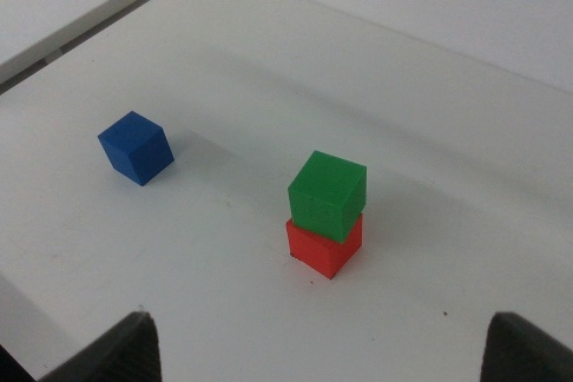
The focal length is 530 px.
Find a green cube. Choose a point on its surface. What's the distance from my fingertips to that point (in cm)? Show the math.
Where the fingertips would meet: pixel (321, 353), depth: about 11.9 cm
Green cube: pixel (329, 184), depth: about 43.1 cm
Ahead = object depth - fingertip depth = 43.1 - 11.9 = 31.2 cm
Right of the fingertips: about 2.4 cm
Down from the fingertips: about -5.3 cm
Distance = sqrt(ahead^2 + right^2 + down^2) = sqrt(31.2^2 + 2.4^2 + (-5.3)^2) = 31.7 cm
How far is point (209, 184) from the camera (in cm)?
57.6
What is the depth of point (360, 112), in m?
0.625
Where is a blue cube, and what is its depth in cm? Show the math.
Pixel: (132, 140)
Opposite edges: (118, 122), (157, 173)
Size in the image = sqrt((157 - 118)^2 + (173 - 122)^2) = 64 px
Real size: about 6.8 cm
Depth = focal length * real size / size in the image = 530 * 6.8 / 64 = 56.3 cm
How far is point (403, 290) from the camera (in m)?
0.484
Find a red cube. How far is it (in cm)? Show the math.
Pixel: (318, 251)
Opposite edges: (290, 250), (360, 246)
Size in the image = sqrt((360 - 290)^2 + (250 - 246)^2) = 70 px
Real size: about 6.6 cm
Depth = focal length * real size / size in the image = 530 * 6.6 / 70 = 50.0 cm
